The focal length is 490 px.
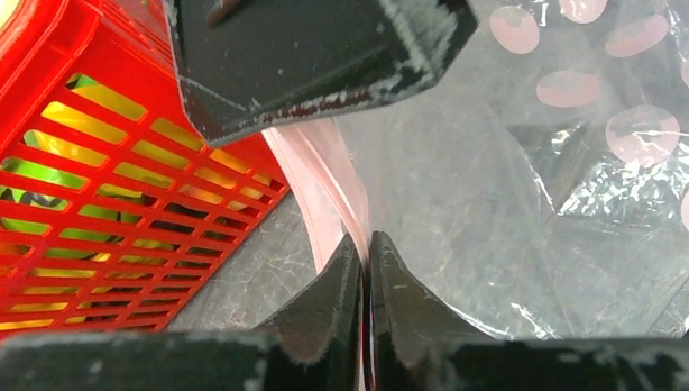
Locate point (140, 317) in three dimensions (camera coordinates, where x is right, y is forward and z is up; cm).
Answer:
(-15.6, 38.3, -9.3)

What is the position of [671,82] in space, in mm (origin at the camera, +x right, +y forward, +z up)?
(203, 285, 70)

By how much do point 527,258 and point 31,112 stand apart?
0.27 meters

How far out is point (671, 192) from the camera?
0.892 ft

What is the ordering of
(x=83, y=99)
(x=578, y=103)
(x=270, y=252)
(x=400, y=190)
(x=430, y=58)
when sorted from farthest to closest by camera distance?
(x=270, y=252) > (x=400, y=190) > (x=578, y=103) > (x=83, y=99) > (x=430, y=58)

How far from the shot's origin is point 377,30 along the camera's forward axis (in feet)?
0.22

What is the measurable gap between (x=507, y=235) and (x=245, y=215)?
0.19 metres

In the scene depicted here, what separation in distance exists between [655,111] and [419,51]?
292 millimetres

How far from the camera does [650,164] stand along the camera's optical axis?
0.28 m

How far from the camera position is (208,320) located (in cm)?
40.9

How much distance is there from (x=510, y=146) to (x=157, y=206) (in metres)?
0.23

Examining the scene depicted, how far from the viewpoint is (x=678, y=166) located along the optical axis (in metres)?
0.27

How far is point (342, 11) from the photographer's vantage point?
0.07m

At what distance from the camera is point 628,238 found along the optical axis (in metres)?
0.28

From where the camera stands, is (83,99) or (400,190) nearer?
(83,99)

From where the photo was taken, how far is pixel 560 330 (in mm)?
284

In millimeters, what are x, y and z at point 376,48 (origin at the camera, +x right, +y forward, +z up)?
(5, 69, 21)

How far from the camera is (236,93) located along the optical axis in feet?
0.33

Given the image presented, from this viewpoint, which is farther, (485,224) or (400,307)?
(485,224)

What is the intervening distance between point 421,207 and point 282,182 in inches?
4.18

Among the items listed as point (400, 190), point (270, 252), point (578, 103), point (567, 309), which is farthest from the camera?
point (270, 252)

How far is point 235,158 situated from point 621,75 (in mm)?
256
